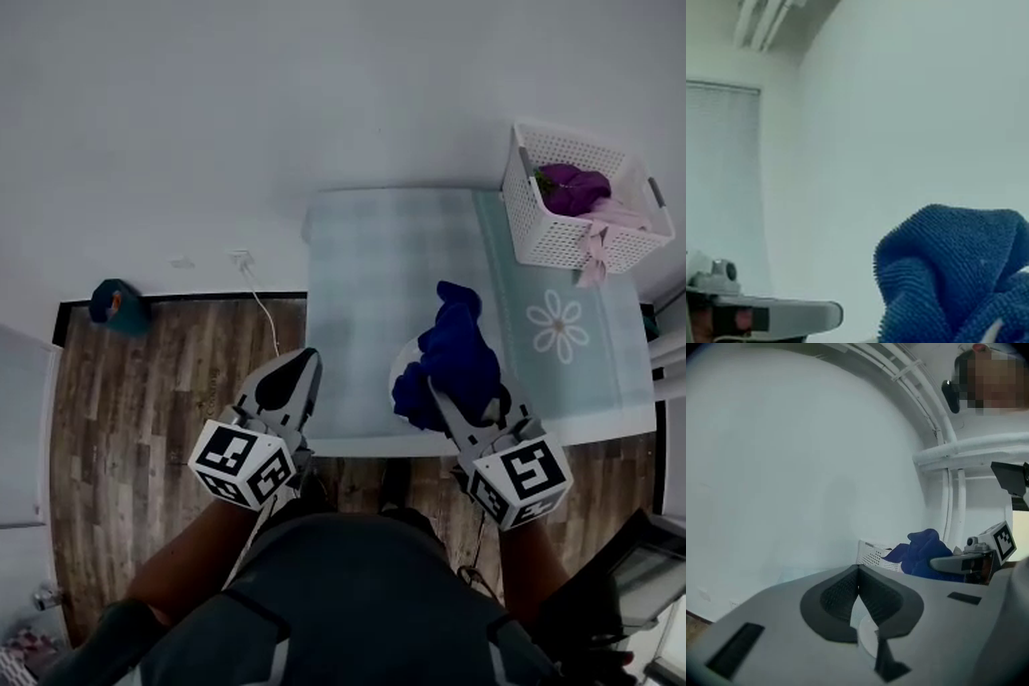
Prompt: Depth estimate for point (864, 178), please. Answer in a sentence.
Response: That's 1.15 metres.

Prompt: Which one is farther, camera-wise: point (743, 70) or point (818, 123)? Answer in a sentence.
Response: Point (743, 70) sits farther back.

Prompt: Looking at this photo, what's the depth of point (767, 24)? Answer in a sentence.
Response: It's roughly 1.94 metres from the lens.

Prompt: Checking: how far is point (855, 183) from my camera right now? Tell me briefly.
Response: 1.22 metres from the camera.

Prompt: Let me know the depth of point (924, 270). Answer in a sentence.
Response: That's 0.09 metres.

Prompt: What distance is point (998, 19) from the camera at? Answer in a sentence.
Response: Point (998, 19) sits about 0.61 metres away.

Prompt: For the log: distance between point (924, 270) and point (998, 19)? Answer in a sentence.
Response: It's about 0.80 metres.

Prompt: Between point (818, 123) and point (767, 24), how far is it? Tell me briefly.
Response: Around 0.98 metres, point to point.

